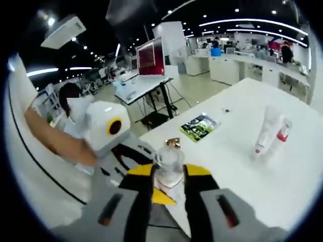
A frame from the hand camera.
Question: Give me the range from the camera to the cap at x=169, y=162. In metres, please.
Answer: The camera is 0.103 metres from the cap at x=169, y=162.

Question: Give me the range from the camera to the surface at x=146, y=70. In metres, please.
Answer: The camera is 0.656 metres from the surface at x=146, y=70.

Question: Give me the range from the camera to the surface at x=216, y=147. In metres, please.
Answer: The camera is 0.347 metres from the surface at x=216, y=147.

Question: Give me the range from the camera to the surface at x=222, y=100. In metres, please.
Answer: The camera is 0.576 metres from the surface at x=222, y=100.

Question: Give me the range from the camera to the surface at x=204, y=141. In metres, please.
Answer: The camera is 0.386 metres from the surface at x=204, y=141.

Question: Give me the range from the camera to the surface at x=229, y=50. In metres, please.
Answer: The camera is 3.280 metres from the surface at x=229, y=50.

